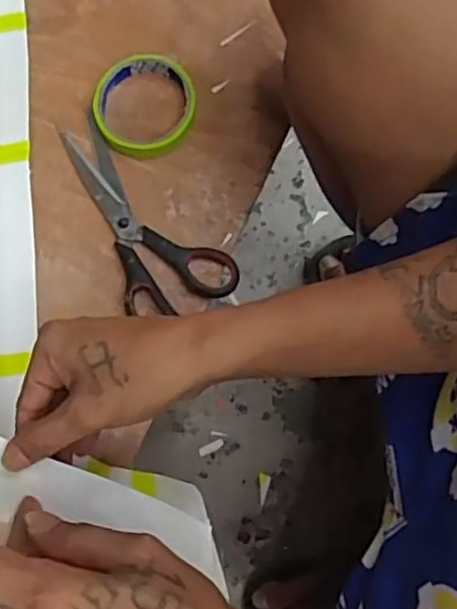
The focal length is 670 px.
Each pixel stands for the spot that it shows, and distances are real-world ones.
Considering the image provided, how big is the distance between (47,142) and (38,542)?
1.253ft

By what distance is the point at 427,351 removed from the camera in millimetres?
367

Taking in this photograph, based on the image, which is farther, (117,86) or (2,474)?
(117,86)

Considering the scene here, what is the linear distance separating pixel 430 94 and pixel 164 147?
244 mm

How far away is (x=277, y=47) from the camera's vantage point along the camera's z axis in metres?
0.611

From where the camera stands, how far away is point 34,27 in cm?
61.4

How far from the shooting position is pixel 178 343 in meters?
0.350

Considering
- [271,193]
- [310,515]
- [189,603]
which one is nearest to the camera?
[189,603]

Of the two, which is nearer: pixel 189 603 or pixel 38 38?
pixel 189 603

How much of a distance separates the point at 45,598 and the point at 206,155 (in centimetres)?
41.2

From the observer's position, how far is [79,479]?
15.16 inches

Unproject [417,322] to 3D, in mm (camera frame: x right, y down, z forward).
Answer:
(99, 10, 357)

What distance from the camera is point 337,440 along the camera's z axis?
0.767 meters

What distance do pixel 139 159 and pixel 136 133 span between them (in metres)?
0.026

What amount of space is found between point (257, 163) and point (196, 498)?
286mm

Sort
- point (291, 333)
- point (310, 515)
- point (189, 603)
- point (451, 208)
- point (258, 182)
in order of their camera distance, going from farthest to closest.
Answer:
point (310, 515) > point (258, 182) > point (451, 208) > point (291, 333) > point (189, 603)

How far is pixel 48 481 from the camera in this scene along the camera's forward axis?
1.266 feet

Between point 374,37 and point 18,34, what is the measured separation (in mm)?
351

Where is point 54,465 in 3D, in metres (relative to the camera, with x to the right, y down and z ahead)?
(-0.100, 0.093, 0.384)

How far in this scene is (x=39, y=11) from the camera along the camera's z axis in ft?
2.032

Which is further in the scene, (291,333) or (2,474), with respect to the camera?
(2,474)

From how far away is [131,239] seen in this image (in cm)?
56.6

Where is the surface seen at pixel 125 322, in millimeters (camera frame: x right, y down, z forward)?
(-56, 10, 361)
